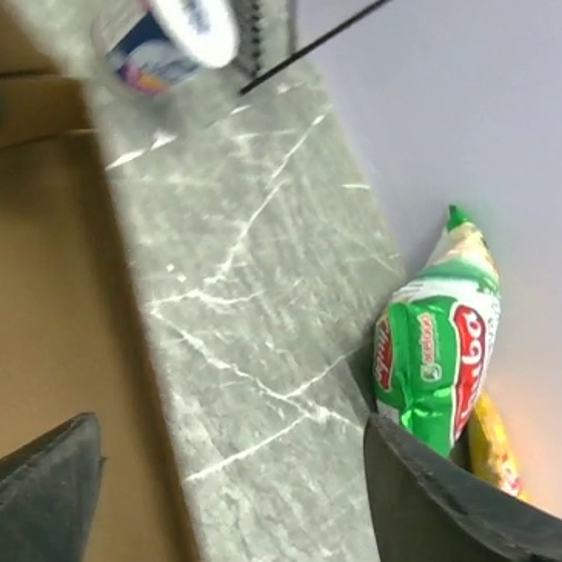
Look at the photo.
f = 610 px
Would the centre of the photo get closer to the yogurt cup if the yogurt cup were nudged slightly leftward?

no

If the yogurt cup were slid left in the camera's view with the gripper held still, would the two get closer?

no

